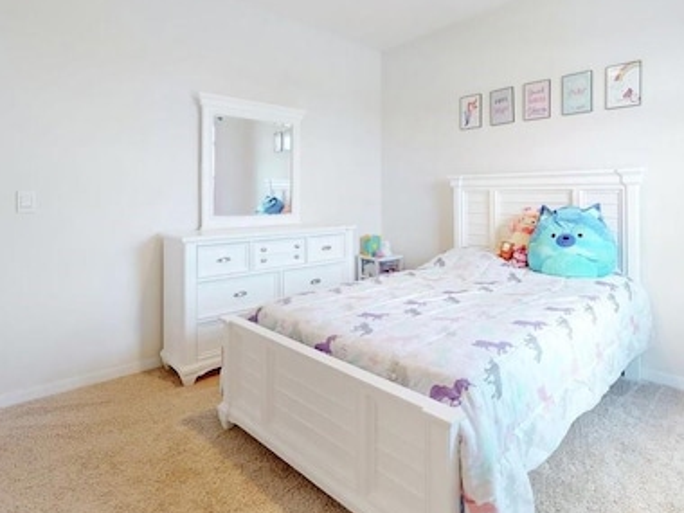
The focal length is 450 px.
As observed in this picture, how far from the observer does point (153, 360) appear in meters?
3.24

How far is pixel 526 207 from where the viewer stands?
304 centimetres

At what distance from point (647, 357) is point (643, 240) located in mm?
731

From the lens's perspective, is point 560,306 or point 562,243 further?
point 562,243

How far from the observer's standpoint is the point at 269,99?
3.67 metres

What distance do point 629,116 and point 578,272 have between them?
3.45 feet

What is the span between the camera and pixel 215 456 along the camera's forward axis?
6.86 feet

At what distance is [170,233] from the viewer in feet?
10.5

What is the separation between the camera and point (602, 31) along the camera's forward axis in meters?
2.63

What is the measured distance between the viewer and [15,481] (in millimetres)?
2016

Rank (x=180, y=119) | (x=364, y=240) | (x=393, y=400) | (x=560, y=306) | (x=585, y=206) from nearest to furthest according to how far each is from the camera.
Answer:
(x=393, y=400) → (x=560, y=306) → (x=585, y=206) → (x=180, y=119) → (x=364, y=240)

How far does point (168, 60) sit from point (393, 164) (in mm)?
2038

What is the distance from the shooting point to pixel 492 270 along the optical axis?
271 centimetres

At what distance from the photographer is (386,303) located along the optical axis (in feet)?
7.03

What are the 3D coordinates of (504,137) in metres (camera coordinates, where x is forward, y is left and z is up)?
(3.26, -1.26, 0.91)

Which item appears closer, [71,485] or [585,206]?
[71,485]

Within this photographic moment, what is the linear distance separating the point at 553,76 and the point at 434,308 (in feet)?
6.64

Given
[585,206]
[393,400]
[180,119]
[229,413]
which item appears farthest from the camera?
[180,119]

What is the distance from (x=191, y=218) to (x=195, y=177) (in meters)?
0.30

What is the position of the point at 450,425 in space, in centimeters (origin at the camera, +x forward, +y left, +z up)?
(121, -31, -46)

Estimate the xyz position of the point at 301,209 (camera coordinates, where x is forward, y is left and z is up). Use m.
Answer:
(3.92, 0.31, 0.41)

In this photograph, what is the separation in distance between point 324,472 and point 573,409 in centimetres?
99

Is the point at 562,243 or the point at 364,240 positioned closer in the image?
the point at 562,243
